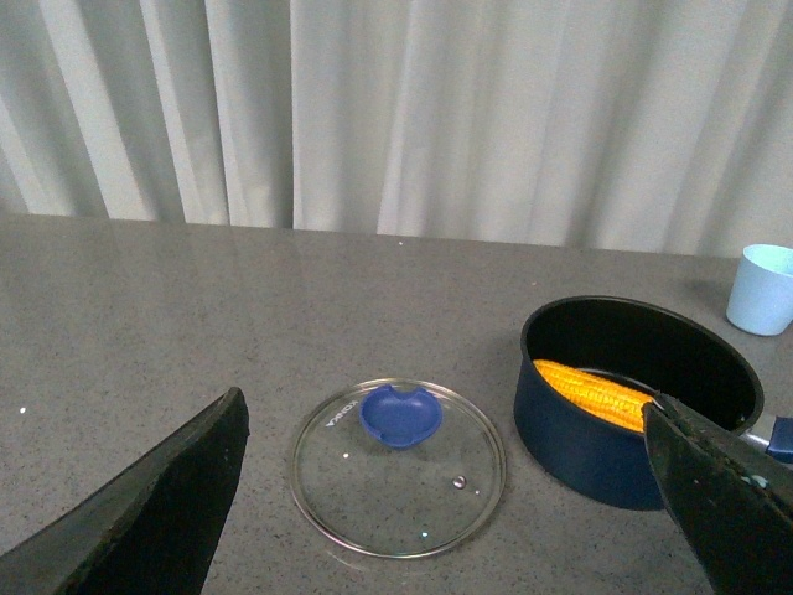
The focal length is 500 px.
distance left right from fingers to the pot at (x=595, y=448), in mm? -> Right by 127 millimeters.
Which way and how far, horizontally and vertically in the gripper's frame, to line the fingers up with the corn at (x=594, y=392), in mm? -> Right by 141 millimeters, then down by 173 millimeters.
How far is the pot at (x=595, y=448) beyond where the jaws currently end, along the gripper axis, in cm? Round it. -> 16 centimeters.
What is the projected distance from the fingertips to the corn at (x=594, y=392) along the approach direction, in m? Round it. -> 0.21 meters.
